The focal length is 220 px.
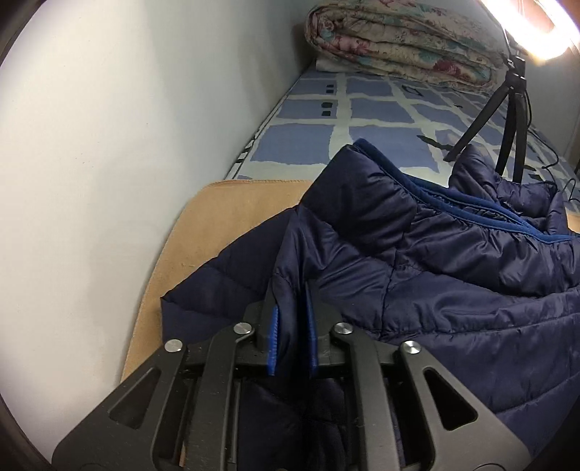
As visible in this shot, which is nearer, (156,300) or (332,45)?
(156,300)

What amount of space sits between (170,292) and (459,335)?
201 millimetres

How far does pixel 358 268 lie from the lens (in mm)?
131

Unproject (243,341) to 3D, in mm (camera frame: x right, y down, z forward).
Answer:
(-17, 39, 70)

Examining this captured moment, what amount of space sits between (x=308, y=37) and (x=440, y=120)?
466 mm

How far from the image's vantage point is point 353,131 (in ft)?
1.037

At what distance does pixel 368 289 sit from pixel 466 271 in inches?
2.97

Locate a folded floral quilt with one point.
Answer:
[392, 47]

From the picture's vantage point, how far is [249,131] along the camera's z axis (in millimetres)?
363

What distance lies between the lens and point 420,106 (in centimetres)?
37.5

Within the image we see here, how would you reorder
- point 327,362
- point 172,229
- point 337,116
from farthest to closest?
1. point 337,116
2. point 172,229
3. point 327,362

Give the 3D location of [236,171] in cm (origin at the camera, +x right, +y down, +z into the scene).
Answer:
(-7.2, -7.8, 28.9)

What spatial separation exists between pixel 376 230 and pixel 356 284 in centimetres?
3.6

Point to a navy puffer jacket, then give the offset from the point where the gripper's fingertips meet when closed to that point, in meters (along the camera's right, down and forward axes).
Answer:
[435, 308], offset (0.087, 0.012, -0.023)

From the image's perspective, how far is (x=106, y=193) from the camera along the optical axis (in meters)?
0.130

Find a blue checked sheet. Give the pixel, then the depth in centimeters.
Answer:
(363, 109), 37.3 centimeters

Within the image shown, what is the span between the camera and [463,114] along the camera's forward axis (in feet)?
1.192

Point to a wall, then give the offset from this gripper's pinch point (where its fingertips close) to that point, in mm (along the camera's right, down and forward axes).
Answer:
(109, 145), offset (-142, -101, -7)

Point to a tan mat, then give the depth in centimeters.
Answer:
(203, 239), 18.5 centimeters

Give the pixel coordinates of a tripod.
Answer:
(508, 120)

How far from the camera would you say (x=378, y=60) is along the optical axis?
20.12 inches

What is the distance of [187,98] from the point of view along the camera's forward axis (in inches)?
7.92

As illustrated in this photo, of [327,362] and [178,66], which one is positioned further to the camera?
[178,66]
